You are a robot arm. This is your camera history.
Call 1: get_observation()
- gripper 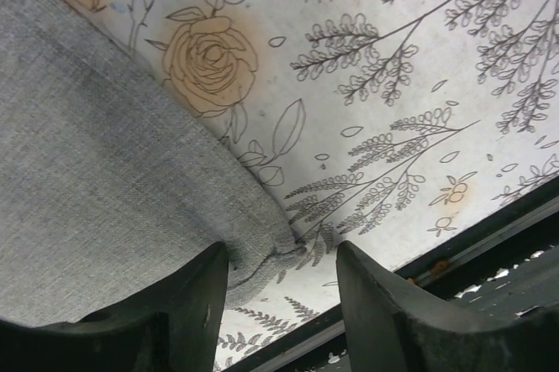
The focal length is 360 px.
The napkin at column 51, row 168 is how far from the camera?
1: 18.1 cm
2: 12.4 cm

2: 12.4 cm

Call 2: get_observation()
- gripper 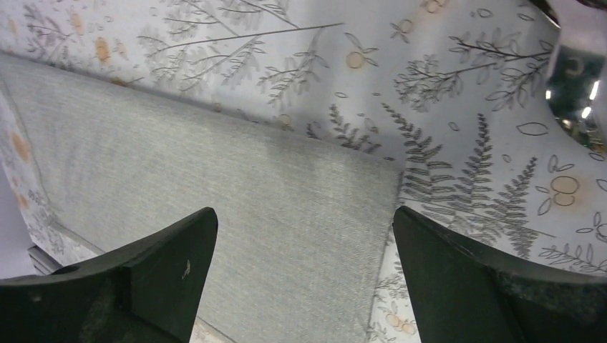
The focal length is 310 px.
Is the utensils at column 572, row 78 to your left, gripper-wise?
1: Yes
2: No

2: No

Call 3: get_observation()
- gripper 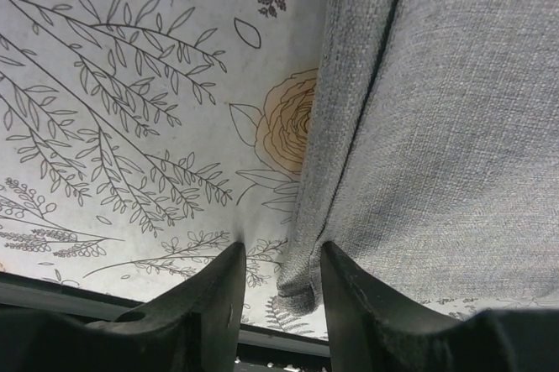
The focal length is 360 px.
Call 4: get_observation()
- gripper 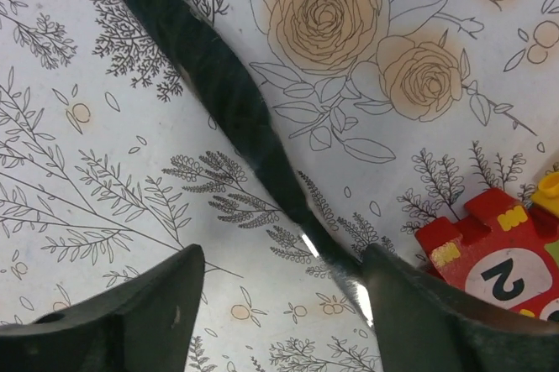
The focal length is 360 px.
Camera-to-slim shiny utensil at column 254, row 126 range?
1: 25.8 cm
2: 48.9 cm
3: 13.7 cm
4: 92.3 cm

3: 13.7 cm

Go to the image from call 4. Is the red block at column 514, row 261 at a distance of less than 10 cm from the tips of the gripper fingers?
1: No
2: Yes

2: Yes

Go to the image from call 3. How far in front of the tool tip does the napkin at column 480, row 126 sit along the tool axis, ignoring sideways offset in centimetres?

1.2 cm

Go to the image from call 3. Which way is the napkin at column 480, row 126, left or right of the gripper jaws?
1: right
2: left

1: right

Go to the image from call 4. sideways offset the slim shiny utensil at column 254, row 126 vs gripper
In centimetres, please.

left by 1.1 cm

